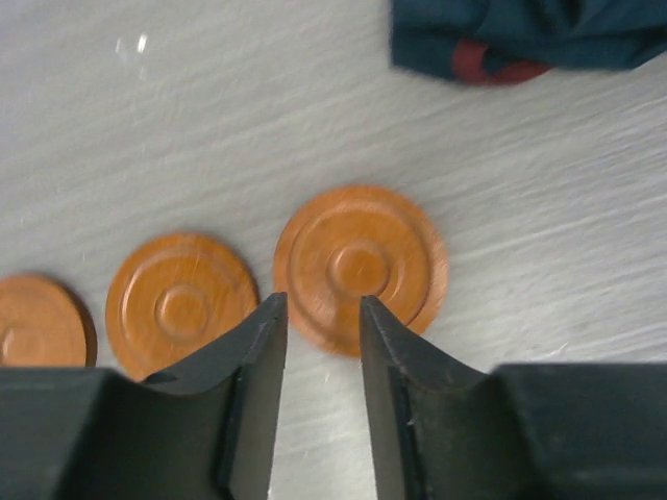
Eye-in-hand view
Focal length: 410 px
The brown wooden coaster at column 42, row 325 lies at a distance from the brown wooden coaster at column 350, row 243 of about 22.9 centimeters.
